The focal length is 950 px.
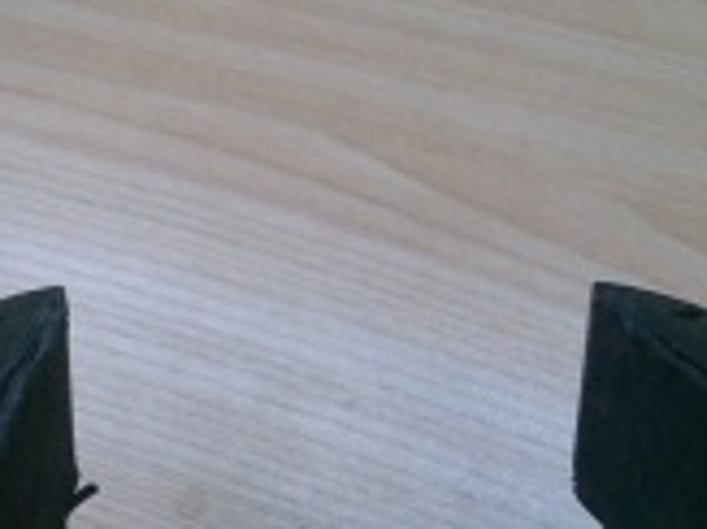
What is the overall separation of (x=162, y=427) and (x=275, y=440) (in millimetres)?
20

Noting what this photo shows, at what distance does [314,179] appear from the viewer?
195 mm

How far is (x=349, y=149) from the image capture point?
20.0 cm

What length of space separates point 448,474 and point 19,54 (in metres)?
0.140

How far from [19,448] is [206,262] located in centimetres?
10.8

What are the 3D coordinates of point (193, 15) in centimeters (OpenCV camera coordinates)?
(-3.9, -6.0, 22.4)

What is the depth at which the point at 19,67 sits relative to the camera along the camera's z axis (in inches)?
8.46

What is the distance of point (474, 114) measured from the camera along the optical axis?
20.5cm

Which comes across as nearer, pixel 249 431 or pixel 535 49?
pixel 249 431

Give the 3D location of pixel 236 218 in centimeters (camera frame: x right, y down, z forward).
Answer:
(-2.4, -0.9, 18.9)

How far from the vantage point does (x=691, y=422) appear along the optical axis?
83 millimetres

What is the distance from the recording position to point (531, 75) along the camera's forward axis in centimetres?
21.2

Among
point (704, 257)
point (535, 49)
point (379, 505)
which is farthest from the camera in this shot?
point (535, 49)

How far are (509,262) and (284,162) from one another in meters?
0.051

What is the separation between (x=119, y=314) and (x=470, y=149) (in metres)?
0.080

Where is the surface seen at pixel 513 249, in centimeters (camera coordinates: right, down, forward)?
(3.0, -0.3, 18.5)

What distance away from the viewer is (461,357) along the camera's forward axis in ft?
0.562

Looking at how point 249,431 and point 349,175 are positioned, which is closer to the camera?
point 249,431

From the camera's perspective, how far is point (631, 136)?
20.2cm

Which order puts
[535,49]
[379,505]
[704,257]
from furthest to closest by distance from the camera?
[535,49]
[704,257]
[379,505]

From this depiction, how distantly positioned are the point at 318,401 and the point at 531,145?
0.239 ft

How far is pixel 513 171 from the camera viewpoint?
0.196 metres

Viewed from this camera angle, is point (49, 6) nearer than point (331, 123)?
No
